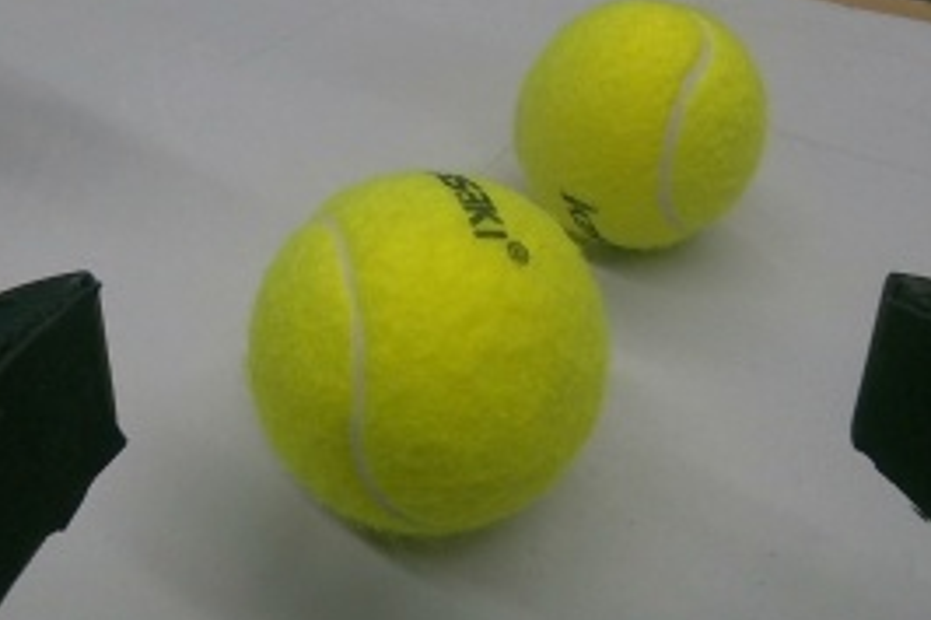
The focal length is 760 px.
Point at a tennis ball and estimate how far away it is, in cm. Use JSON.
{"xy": [428, 320], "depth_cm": 11.4}
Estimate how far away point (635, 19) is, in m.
0.184
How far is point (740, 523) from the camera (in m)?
0.155
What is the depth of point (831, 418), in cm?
17.7
